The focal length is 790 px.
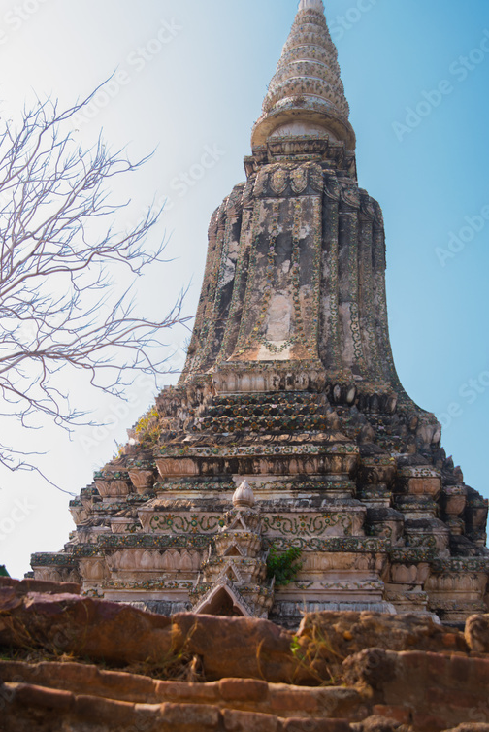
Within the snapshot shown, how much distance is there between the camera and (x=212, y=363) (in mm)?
17083

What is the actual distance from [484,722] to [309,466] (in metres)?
7.72

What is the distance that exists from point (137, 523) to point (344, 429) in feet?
12.3

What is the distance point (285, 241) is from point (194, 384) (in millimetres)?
4143

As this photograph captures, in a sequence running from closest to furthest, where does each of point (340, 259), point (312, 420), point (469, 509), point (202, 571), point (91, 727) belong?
point (91, 727) < point (202, 571) < point (312, 420) < point (469, 509) < point (340, 259)

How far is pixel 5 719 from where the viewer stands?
4.41m

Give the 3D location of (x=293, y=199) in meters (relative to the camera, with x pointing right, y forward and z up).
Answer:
(1.14, 18.67, 3.88)

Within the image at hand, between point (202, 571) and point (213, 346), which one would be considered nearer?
point (202, 571)

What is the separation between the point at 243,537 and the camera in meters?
10.5

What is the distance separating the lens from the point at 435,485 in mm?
13515

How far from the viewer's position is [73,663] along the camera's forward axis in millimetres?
4797

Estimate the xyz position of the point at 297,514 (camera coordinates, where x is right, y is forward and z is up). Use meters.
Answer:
(0.78, 11.53, -2.17)

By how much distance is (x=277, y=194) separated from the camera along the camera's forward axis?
18.8 m

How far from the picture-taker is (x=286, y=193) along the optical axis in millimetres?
18793

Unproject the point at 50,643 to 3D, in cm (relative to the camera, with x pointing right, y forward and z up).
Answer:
(-130, 521, -186)

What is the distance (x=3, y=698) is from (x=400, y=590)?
26.8ft

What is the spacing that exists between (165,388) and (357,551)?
26.3 ft

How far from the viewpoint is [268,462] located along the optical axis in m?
12.4

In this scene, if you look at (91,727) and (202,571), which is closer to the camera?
(91,727)

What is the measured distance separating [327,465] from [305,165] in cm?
957

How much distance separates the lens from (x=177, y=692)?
4732 mm

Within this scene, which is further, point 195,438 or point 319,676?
point 195,438

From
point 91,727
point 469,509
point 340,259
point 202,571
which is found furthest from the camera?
point 340,259
